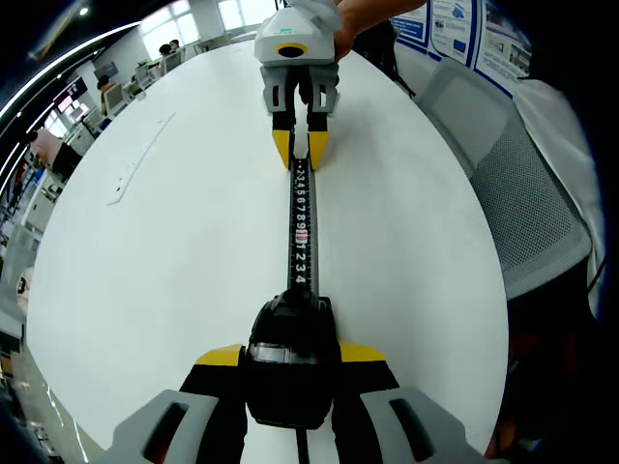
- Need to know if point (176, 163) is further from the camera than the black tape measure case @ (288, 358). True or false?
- True.
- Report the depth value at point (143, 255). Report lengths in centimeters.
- 20.9 cm.
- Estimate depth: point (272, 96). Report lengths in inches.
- 7.4 in.
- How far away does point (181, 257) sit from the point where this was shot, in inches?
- 8.0 in.
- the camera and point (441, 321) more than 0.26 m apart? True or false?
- False.
